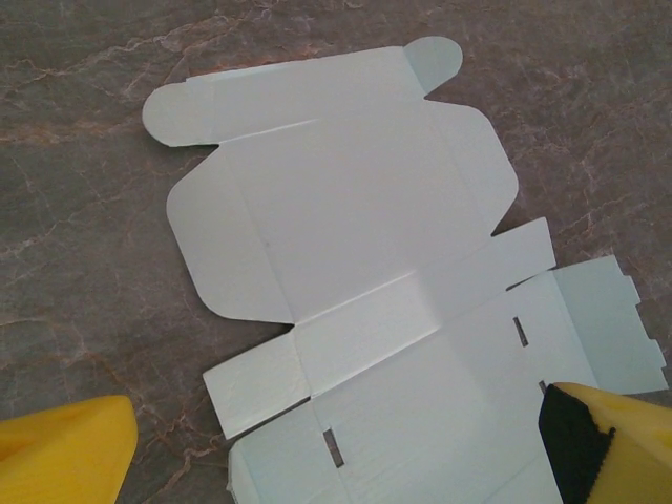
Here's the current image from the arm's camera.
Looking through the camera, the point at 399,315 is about twenty-four centimetres away.
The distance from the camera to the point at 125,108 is twenty centimetres.
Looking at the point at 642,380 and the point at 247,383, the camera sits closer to the point at 247,383.
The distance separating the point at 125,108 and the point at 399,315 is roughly eighteen centimetres.
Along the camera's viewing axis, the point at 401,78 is twenty-seven centimetres out.
